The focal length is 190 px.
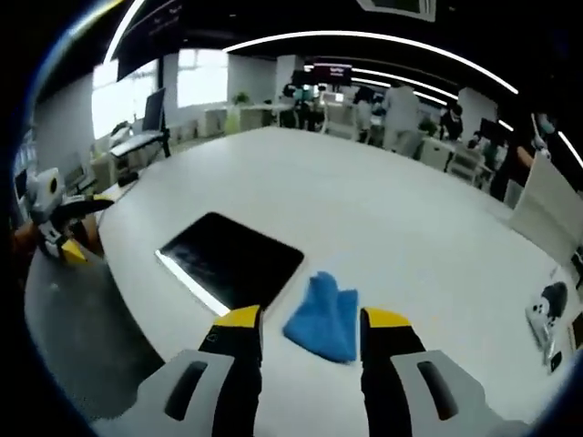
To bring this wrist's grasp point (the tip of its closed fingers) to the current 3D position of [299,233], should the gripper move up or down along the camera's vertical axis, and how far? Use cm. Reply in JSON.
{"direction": "up", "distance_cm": 3.7}

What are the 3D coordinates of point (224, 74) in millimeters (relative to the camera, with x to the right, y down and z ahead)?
(-2270, -4333, 3992)

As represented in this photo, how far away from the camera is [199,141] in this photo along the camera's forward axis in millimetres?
3917

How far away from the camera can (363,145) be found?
1004 mm

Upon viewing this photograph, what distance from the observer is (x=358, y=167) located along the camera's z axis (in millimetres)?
665

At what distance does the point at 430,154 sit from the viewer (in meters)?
2.19

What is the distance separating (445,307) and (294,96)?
448.5 centimetres

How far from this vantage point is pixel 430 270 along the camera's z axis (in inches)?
11.52

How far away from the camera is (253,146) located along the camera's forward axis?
80.0cm

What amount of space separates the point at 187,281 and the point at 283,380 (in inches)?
7.36

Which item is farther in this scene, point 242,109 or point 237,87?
point 237,87

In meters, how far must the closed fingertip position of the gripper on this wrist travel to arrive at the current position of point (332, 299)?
0.10

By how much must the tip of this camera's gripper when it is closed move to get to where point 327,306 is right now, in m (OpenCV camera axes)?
(0.018, 0.044, 0.087)

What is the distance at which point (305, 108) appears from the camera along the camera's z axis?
4.08 meters

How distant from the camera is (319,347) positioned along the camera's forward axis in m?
0.18

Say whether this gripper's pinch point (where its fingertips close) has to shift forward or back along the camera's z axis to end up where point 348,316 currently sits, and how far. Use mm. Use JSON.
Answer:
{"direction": "forward", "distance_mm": 81}

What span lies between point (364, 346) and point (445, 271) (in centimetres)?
33.1

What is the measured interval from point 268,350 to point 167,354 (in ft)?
0.43

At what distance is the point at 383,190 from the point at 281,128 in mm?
925

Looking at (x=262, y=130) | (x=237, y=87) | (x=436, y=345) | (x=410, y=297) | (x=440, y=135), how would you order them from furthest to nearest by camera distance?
(x=237, y=87) > (x=440, y=135) > (x=262, y=130) > (x=410, y=297) > (x=436, y=345)

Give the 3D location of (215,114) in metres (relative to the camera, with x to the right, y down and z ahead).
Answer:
(-2.148, -2.687, 3.832)

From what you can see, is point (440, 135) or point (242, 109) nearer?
point (440, 135)

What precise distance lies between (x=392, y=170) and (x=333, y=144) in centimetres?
35.9

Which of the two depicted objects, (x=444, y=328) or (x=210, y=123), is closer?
(x=444, y=328)

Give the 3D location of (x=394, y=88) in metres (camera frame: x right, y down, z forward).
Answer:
(1.086, -1.590, 1.669)

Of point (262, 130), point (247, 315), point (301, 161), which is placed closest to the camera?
point (247, 315)

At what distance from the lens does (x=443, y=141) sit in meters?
2.23
